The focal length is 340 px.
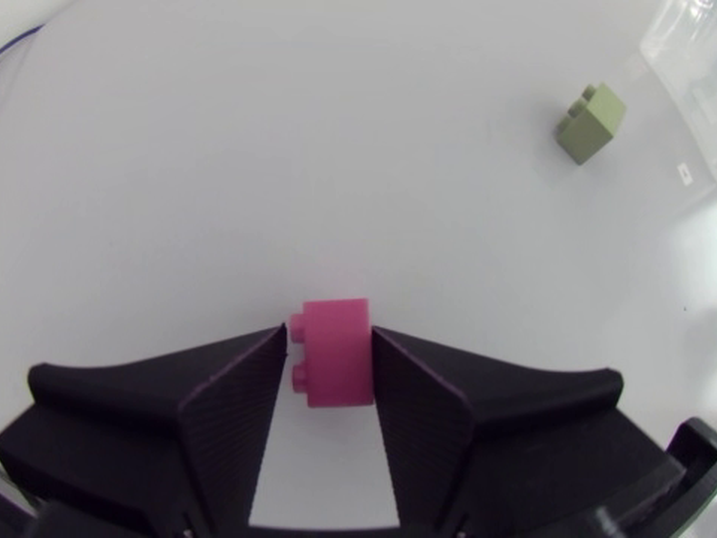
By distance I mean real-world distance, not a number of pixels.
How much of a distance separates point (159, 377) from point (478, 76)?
0.184 m

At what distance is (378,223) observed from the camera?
0.134 meters

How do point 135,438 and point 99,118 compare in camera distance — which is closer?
point 135,438

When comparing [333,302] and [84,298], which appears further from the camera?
[84,298]

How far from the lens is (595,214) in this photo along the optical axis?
0.456 feet

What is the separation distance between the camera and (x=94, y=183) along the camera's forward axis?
0.434ft

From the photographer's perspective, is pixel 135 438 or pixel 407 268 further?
pixel 407 268

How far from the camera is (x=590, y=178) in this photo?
0.142 meters

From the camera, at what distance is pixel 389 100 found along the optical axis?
14.4 centimetres

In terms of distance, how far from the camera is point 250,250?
0.426ft

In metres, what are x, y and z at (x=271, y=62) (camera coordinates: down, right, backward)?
(-0.106, -0.043, -0.147)

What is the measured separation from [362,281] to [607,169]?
0.489ft

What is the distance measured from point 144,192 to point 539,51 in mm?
239

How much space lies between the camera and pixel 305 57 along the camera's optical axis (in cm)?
14.8

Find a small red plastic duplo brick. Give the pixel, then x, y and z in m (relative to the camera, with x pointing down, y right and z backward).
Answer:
(338, 347), at (0.023, -0.006, -0.097)

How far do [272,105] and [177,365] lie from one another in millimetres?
128

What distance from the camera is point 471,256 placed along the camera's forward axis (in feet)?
0.435

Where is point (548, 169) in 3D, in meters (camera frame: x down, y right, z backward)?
(-0.046, 0.094, -0.142)
